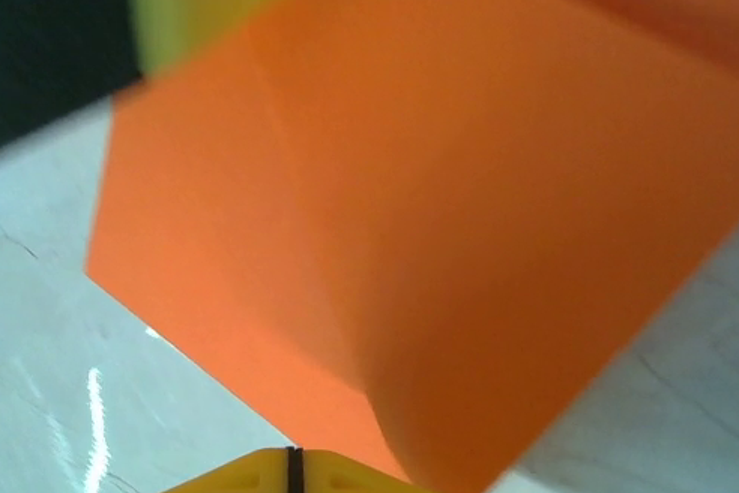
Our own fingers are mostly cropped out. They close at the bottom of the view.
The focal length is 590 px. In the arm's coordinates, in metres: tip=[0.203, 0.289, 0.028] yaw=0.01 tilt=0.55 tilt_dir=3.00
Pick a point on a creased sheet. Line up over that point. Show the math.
Creased sheet: at (461, 227)
Where the gripper would land: (353, 414)
Error right in the picture ≈ 0.016 m
Error up in the picture ≈ 0.039 m
Picture right, in the arm's axes = (cos(yaw), sin(yaw)) = (cos(0.01), sin(0.01)) = (1.000, 0.010)
Picture up, in the arm's axes = (-sin(yaw), cos(yaw)) = (-0.010, 1.000)
Move = error right × picture right + error up × picture up = 0.016 × (1.000, 0.010) + 0.039 × (-0.010, 1.000) = (0.016, 0.039) m
Target = tip + move = (0.203, 0.289) + (0.016, 0.039) = (0.219, 0.328) m
Distance to move = √(0.016² + 0.039²) = 0.042 m
Lined up before the move (within 0.02 m)? 0.042 ≥ 0.02, so no
